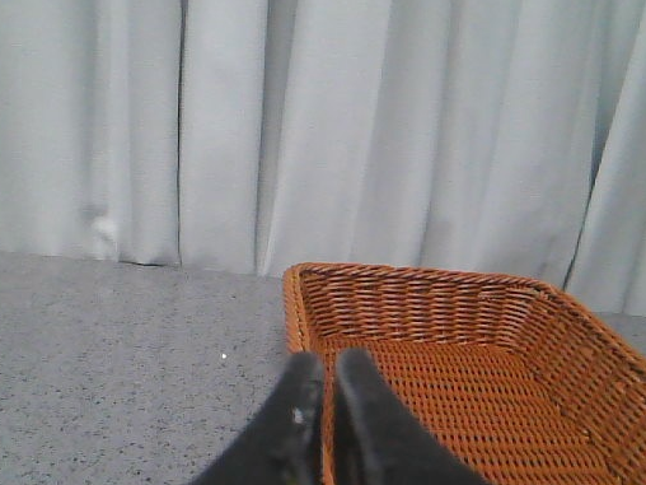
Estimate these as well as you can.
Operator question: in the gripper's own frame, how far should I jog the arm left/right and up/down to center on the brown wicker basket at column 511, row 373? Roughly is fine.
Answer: right 0.15 m and down 0.20 m
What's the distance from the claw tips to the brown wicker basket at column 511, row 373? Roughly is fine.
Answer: 0.41 m
